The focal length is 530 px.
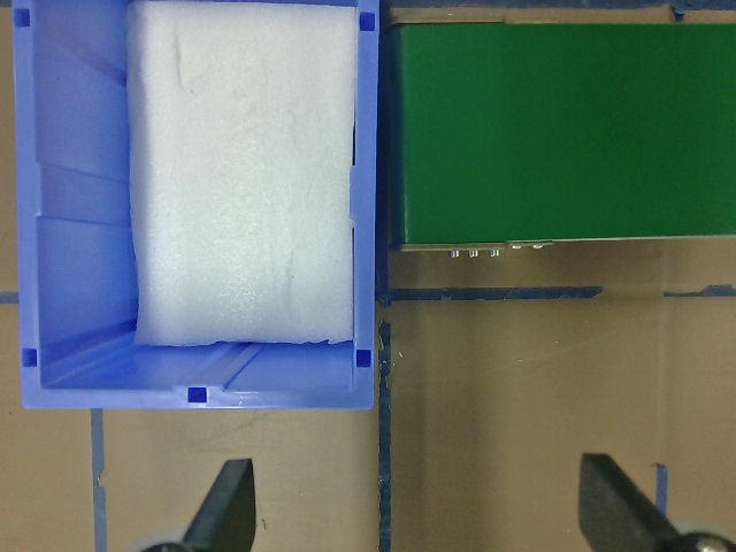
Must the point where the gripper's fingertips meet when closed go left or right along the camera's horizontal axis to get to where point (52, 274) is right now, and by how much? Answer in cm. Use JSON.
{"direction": "left", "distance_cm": 20.1}

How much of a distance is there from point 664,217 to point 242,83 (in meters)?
0.322

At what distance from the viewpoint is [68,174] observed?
0.330 meters

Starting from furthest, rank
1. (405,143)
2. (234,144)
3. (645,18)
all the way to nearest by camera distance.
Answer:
(645,18) > (234,144) > (405,143)

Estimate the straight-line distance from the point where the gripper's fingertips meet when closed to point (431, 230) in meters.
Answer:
0.231

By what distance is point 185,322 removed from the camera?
1.332ft

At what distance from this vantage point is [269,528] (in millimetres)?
452

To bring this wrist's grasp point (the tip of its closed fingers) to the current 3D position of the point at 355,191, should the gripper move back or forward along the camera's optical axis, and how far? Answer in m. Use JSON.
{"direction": "forward", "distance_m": 0.149}

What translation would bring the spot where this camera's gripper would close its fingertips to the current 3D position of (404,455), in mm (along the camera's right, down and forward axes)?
(16, 93, 291)

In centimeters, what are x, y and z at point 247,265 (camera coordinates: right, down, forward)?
(-9.4, -1.0, 40.7)

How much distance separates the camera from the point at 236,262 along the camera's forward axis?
407 mm

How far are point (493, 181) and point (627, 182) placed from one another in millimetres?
94

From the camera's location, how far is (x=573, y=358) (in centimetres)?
45.2

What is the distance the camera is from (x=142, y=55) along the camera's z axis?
400 mm

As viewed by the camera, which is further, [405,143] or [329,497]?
[329,497]

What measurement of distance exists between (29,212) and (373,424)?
29.3 cm

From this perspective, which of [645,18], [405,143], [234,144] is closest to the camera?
[405,143]

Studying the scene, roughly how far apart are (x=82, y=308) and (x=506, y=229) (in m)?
0.288

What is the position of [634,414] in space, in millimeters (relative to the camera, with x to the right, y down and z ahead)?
(225, 117, 456)

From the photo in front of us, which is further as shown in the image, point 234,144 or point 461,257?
point 461,257

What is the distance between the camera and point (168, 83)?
401 mm

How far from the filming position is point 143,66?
400 mm

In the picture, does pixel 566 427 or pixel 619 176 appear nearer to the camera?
pixel 619 176

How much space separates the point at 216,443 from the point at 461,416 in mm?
207

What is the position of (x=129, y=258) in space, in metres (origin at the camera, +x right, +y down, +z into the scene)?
(-0.184, -0.015, 0.406)

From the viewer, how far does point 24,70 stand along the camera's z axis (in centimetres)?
29.7

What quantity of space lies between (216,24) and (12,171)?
8.08 inches
